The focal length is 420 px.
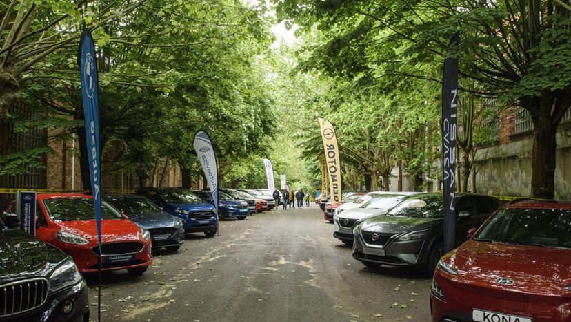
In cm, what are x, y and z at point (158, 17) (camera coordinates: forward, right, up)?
(1206, -366, 412)

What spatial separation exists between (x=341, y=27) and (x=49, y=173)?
15025mm

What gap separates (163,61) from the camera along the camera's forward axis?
13.7 m

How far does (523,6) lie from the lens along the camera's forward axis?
9.33 m

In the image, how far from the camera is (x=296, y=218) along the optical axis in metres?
25.7

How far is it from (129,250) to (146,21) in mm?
7142

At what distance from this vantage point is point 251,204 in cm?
2837

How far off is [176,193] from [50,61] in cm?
626

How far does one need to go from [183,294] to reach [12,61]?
557 cm

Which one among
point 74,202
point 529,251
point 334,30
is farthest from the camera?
point 334,30

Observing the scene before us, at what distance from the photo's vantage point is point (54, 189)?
17.8 metres

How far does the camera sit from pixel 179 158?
22.9 m

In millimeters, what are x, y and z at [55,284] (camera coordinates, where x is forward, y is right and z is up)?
(3935, -2162, -1158)

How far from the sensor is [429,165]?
67.8ft

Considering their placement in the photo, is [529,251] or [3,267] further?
[529,251]

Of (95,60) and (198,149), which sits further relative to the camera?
(198,149)

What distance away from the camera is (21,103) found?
54.0 ft

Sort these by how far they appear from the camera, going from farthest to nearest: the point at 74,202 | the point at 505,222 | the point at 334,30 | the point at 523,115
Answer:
the point at 523,115 > the point at 334,30 > the point at 74,202 > the point at 505,222

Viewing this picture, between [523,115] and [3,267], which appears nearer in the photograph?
[3,267]

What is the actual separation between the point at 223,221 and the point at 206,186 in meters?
13.9

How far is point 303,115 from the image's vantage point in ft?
90.7

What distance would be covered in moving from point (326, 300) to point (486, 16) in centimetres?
549

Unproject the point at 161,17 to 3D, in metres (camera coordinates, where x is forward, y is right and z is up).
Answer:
(12.05, -3.56, 4.12)
